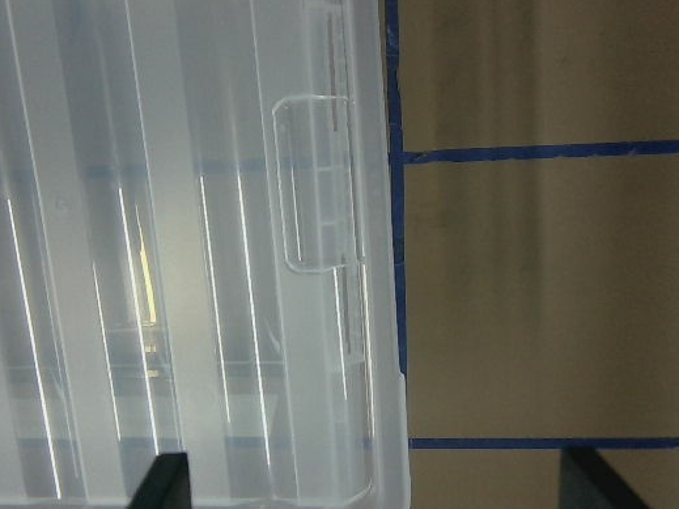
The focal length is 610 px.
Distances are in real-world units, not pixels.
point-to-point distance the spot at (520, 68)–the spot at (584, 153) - 8.0 centimetres
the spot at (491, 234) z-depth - 47.9 centimetres
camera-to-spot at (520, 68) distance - 45.1 centimetres
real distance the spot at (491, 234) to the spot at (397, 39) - 16.5 centimetres
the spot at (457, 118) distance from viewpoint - 46.2 centimetres
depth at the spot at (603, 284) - 48.2 centimetres
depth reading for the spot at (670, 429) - 50.4 centimetres
